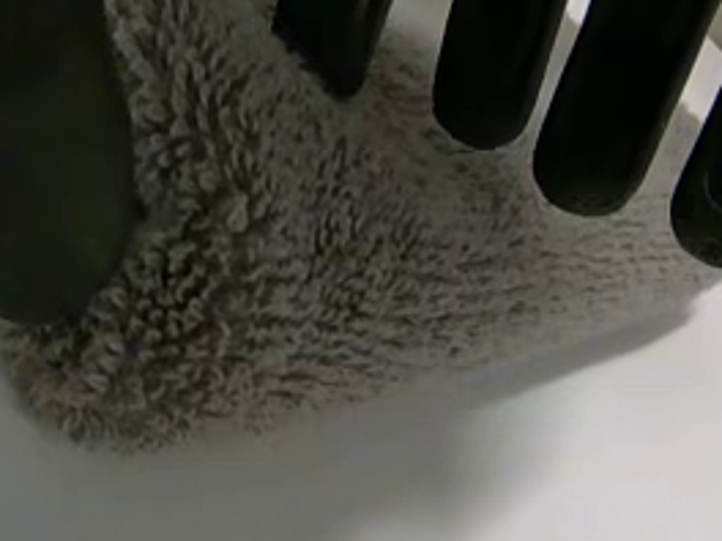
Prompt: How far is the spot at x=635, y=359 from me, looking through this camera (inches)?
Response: 9.4 inches

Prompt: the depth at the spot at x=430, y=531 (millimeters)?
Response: 158 millimeters

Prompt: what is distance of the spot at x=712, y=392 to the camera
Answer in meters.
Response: 0.256 meters

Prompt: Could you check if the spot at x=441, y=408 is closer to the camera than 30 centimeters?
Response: yes

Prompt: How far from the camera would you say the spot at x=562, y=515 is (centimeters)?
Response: 18.3 centimeters

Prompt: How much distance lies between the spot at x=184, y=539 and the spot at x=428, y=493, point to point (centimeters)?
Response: 4.6 centimeters

